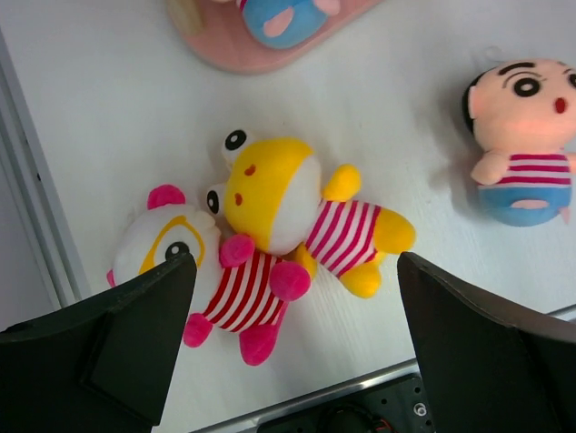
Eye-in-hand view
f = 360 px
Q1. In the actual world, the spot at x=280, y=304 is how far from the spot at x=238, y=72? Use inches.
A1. They're about 9.9 in apart.

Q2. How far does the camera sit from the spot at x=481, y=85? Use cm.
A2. The depth is 33.7 cm.

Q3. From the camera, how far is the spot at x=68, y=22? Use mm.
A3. Roughly 395 mm from the viewpoint.

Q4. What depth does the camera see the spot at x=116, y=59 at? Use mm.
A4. It's about 397 mm away.

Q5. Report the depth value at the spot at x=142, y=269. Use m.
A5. The spot at x=142, y=269 sits about 0.317 m away.

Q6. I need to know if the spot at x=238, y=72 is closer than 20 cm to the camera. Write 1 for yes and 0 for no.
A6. 0

